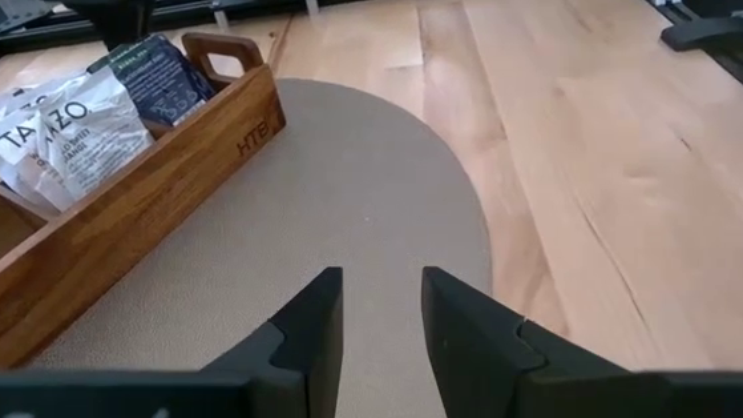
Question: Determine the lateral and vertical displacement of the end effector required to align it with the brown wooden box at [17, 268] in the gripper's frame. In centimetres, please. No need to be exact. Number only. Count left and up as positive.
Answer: 16, -3

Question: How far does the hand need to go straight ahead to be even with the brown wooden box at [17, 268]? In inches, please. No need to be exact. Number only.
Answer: 3

